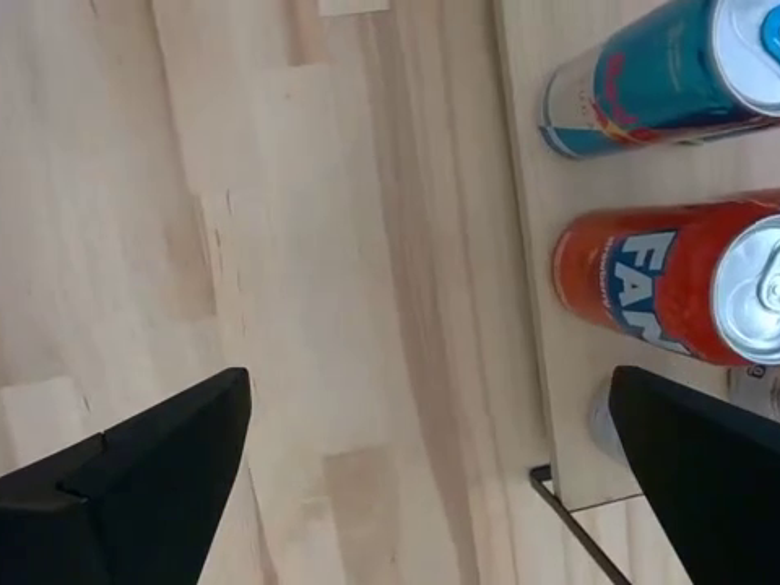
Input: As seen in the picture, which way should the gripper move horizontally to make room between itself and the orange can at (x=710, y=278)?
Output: left
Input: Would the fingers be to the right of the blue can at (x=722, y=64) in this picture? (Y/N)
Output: N
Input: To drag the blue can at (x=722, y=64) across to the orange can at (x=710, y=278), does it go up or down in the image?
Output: down
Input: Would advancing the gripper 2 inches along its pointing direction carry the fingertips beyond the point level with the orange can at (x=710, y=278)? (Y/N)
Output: N
